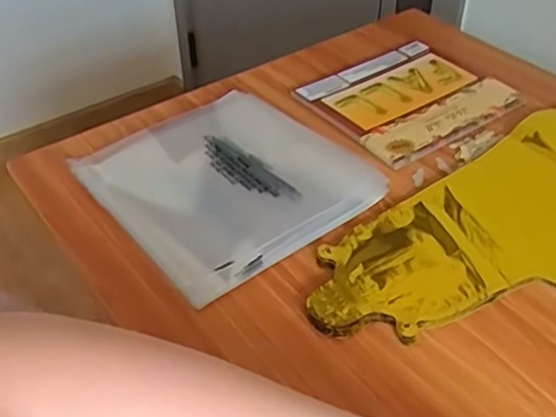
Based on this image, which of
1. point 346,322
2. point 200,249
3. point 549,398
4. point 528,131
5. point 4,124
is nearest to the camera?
point 549,398

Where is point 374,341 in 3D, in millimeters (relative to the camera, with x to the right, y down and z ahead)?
(68, 95, 457)

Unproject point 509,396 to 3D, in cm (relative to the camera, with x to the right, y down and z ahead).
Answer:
(15.3, 12.4, 42.4)

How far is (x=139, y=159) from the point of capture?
1.973 feet

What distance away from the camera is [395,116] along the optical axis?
0.652 metres

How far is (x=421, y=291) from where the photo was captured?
48.2cm

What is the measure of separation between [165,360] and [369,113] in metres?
0.399

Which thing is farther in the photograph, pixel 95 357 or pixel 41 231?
pixel 41 231

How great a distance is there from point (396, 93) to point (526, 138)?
143 mm

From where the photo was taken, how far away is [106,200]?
22.39 inches

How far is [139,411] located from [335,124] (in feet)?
1.301

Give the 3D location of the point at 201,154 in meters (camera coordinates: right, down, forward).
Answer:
(-0.070, -0.050, 0.595)

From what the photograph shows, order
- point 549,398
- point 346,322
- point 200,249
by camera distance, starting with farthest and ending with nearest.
point 200,249, point 346,322, point 549,398

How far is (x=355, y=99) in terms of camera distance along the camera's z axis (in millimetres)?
678

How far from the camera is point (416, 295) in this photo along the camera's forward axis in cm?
48.0

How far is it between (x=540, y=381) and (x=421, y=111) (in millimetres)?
316

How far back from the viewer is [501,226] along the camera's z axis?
535 millimetres

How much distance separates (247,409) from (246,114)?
373 mm

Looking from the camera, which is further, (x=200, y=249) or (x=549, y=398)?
(x=200, y=249)

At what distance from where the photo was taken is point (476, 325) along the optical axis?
46.1cm

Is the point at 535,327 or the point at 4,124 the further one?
the point at 4,124

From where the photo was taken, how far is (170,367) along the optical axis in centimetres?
32.9

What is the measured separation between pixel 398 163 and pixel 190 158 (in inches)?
7.61
